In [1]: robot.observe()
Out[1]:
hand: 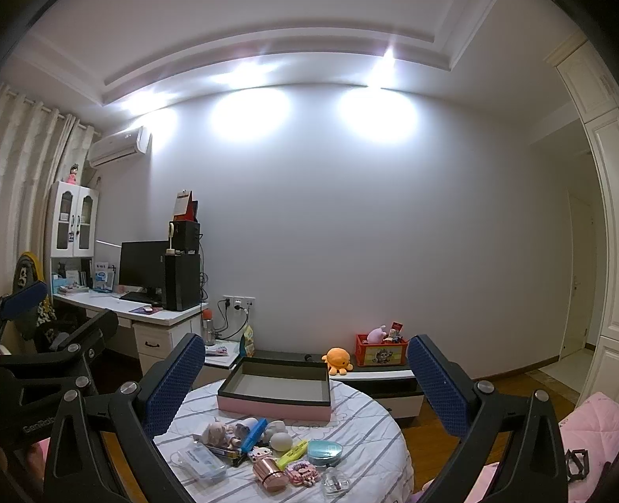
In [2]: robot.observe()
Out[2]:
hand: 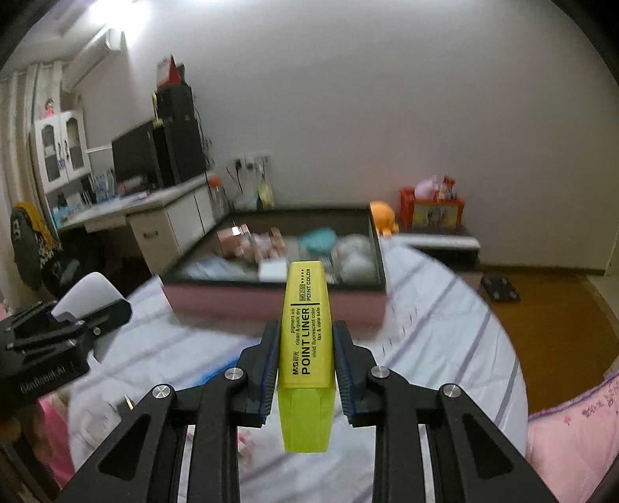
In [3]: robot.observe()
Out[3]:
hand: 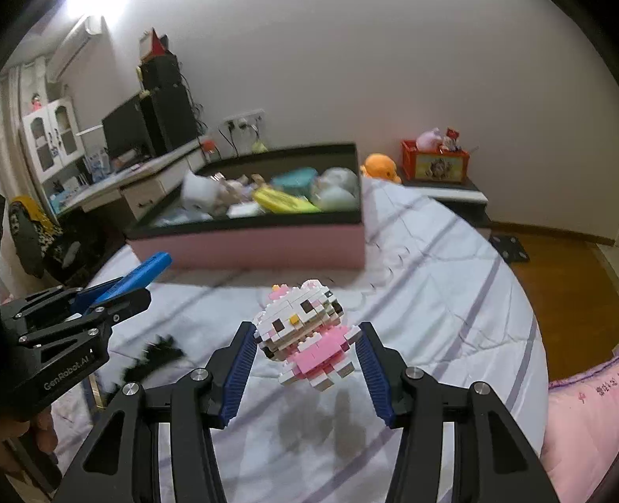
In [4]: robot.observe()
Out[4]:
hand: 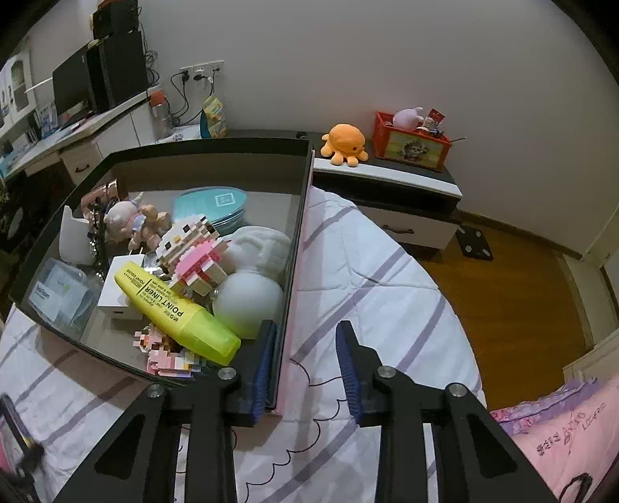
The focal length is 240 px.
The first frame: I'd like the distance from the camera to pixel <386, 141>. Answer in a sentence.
It's roughly 1.64 metres from the lens.
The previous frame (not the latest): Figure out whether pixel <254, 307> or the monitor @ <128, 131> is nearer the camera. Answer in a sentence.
Pixel <254, 307> is nearer the lens.
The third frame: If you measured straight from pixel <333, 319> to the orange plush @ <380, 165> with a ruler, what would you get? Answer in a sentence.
It's about 1.00 metres.
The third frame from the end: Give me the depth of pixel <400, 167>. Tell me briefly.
Roughly 1.20 metres.
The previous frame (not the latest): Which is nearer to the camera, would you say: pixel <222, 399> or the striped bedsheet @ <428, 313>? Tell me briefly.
Looks like pixel <222, 399>.
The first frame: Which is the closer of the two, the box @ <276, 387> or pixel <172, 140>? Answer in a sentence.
It's the box @ <276, 387>.
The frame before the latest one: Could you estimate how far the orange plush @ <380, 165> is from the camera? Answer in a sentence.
It's about 0.97 metres away.
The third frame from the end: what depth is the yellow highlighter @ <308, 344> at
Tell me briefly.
About 0.10 metres.
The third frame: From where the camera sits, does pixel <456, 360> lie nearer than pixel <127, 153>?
yep
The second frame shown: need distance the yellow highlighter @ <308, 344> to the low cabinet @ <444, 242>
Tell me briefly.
roughly 1.11 metres
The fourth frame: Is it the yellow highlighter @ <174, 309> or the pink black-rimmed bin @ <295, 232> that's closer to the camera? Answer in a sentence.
Pretty sure it's the yellow highlighter.
